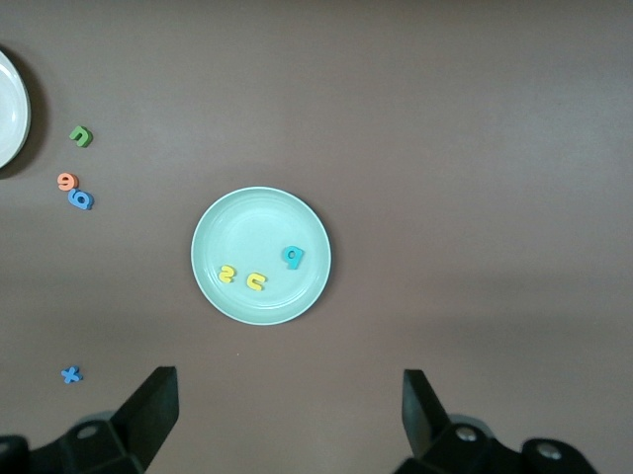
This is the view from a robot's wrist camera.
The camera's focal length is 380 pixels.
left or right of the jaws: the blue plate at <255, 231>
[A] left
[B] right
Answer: [A]
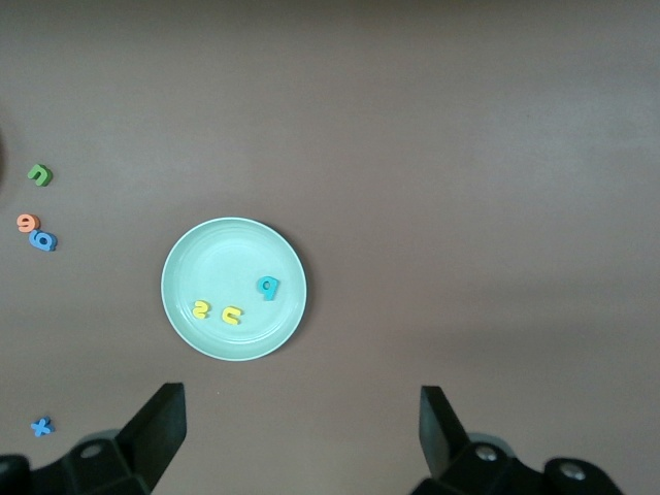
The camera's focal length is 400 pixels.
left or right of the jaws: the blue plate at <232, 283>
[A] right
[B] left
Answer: [B]
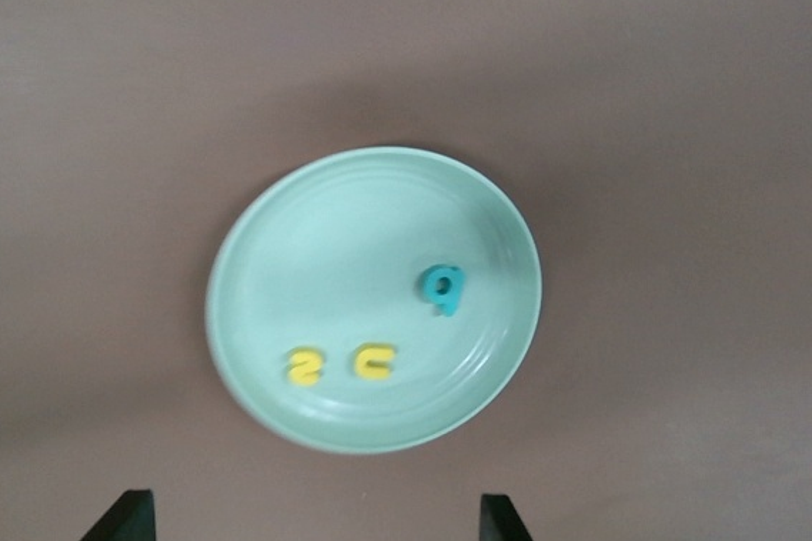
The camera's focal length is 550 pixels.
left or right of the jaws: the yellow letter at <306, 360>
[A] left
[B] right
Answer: [A]
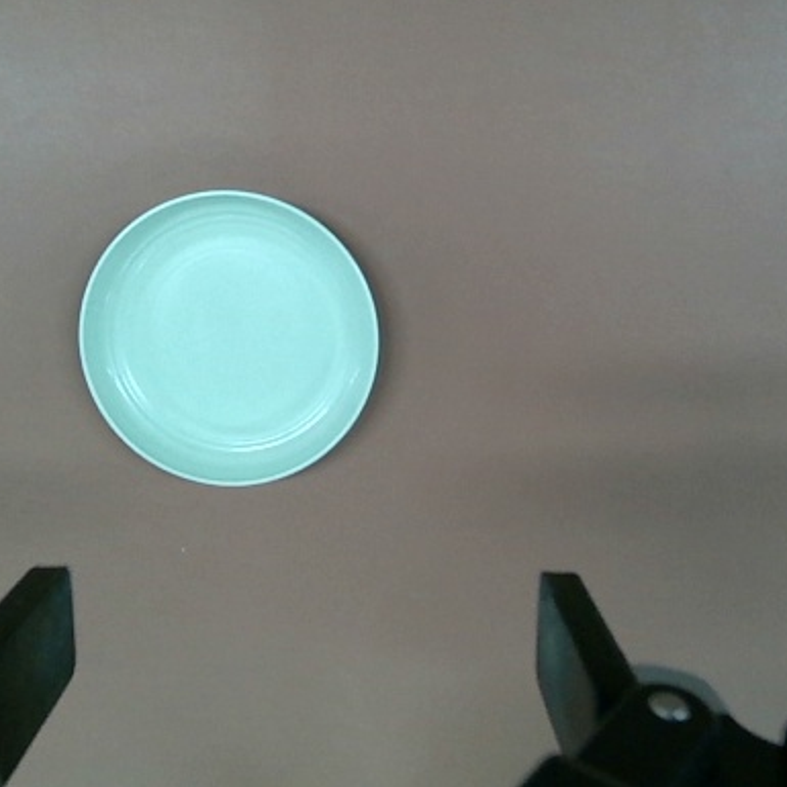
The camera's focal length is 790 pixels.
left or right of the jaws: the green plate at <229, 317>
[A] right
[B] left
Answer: [B]
